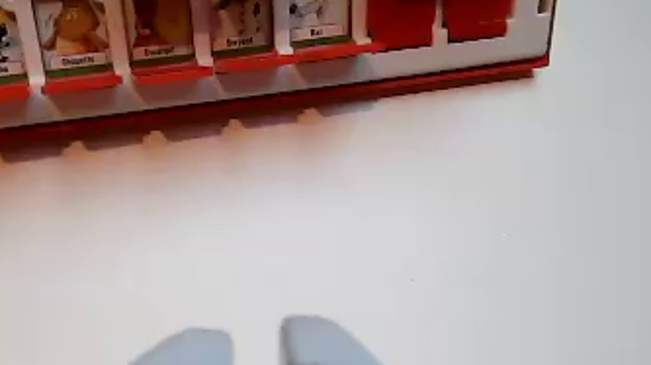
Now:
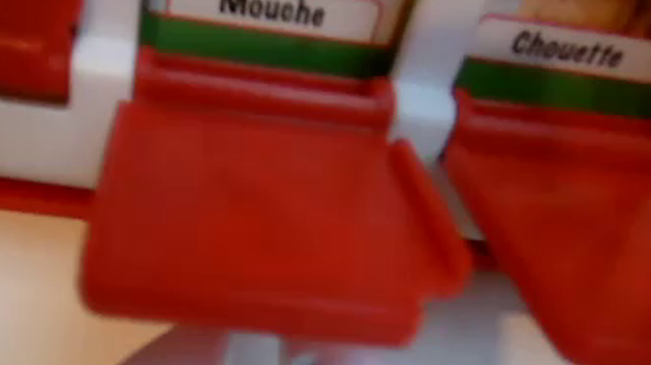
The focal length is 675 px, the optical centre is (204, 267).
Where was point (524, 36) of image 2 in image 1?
[63, 60]
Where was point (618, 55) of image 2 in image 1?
[92, 59]
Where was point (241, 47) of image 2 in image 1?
out of view
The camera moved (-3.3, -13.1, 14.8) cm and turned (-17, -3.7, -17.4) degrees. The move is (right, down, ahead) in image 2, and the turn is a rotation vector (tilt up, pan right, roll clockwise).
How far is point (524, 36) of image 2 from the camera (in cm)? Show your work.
In image 1: (63, 60)
Lens distortion: small
Corrected for the turn = (63, 60) rotated by (17, 3.7, 17.4) degrees = (200, -216)
Disparity in x = 200 - 524 = -324 px
Pixels from centre = 200 - 204 = -4 px
Depth = (focal length × move right - pixels from centre × move ahead) / disparity = (675 × (-3.3) - (-4) × 14.8) / (-324) = (-2227.5 - (-59.2)) / (-324) = -2168.3 / (-324) = 6.7 cm
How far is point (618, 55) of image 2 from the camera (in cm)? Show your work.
In image 1: (92, 59)
Lens distortion: small
Corrected for the turn = (92, 59) rotated by (17, 3.7, 17.4) degrees = (233, -208)
Disparity in x = 233 - 618 = -385 px
Pixels from centre = 233 - 204 = 29 px
Depth = (focal length × move right - pixels from centre × move ahead) / disparity = (675 × (-3.3) - 29 × 14.8) / (-385) = (-2227.5 - 429.2) / (-385) = -2656.7 / (-385) = 6.9 cm
